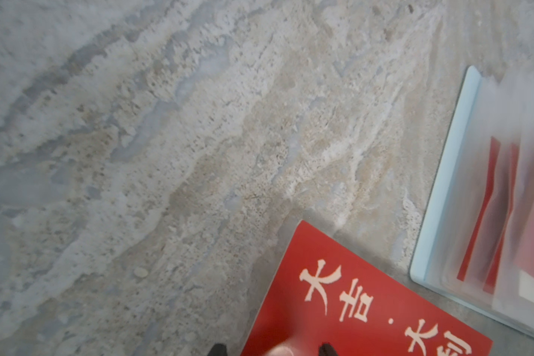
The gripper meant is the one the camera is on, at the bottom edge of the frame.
Q1. I want to know the distance between the gripper fingertips and the album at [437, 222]. Report lengths in mm. Tell me briefly.
A1. The album lies roughly 133 millimetres from the fingertips.

